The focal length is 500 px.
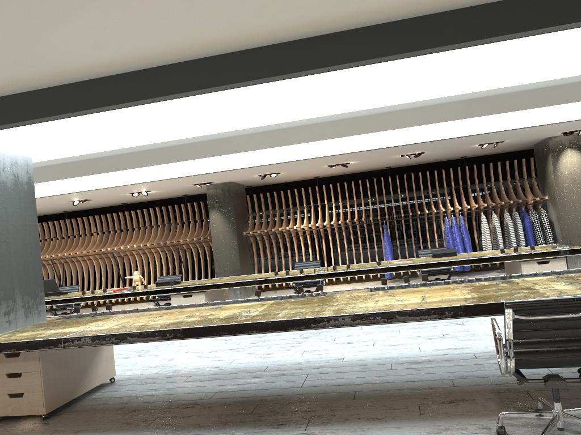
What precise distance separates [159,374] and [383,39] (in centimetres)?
420

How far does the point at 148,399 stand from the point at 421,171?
1308 centimetres

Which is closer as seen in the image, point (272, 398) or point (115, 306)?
point (272, 398)

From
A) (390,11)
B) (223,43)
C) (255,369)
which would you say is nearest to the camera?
(390,11)

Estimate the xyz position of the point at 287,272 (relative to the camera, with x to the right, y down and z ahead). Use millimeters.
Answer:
(-38, 950, 7542)

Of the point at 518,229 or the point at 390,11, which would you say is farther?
the point at 518,229

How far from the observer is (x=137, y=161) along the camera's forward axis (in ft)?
23.1

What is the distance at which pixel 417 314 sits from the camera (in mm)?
3524

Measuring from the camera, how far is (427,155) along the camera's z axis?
443 inches

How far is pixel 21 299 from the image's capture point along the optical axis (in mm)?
5117

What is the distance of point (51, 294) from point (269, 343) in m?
4.82

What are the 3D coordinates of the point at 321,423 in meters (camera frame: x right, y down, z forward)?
(0.22, 1.54, 3.59)

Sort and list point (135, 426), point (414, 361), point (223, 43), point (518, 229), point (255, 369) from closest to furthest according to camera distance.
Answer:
point (223, 43), point (135, 426), point (414, 361), point (255, 369), point (518, 229)

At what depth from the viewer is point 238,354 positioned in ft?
19.9

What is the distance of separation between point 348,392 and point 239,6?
3.10m

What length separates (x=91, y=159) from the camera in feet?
23.5

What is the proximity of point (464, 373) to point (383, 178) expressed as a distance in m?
13.2

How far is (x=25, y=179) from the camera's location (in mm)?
5380

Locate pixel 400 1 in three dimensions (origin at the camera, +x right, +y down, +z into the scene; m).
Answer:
(0.71, -1.33, 3.23)

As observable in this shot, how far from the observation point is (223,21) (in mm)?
3221

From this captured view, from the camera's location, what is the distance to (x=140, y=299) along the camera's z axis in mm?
14545

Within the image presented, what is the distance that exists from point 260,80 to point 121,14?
3.67ft
